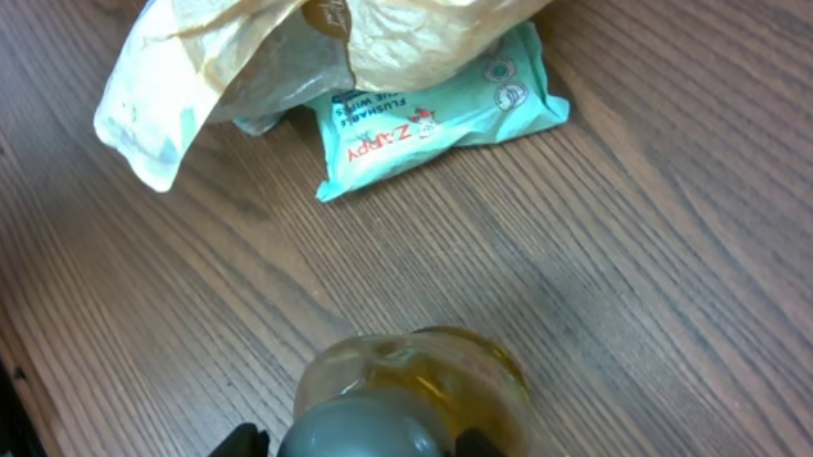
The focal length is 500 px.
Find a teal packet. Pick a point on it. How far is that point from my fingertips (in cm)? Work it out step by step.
Where the fingertips would meet: at (371, 453), depth ≈ 9.5 cm
Teal packet: at (385, 130), depth ≈ 22.6 cm
Ahead = object depth - fingertip depth = 22.6 - 9.5 = 13.1 cm
Right of the fingertips ≈ 0.6 cm
Down from the fingertips ≈ -9.9 cm
Straight-line distance = √(ahead² + right² + down²) = √(13.1² + 0.6² + (-9.9)²) = 16.4 cm
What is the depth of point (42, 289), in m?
0.319
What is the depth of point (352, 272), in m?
0.259
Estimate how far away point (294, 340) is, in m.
0.265
